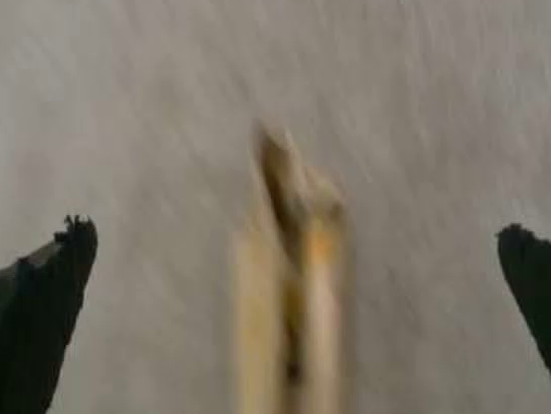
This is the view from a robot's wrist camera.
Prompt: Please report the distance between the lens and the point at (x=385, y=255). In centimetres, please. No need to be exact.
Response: I'd estimate 37 cm.

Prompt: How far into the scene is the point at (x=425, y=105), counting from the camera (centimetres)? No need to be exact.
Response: The point at (x=425, y=105) sits about 41 cm away.

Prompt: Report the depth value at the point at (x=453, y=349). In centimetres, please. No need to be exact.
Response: 34 cm, roughly.

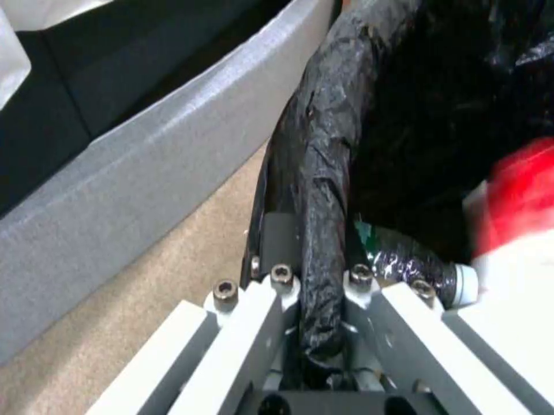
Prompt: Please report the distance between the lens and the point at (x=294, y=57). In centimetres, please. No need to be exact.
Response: I'd estimate 63 cm.

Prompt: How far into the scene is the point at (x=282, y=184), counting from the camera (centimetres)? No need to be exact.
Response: The point at (x=282, y=184) sits about 13 cm away.

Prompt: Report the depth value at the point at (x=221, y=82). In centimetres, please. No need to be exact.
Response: 49 cm, roughly.

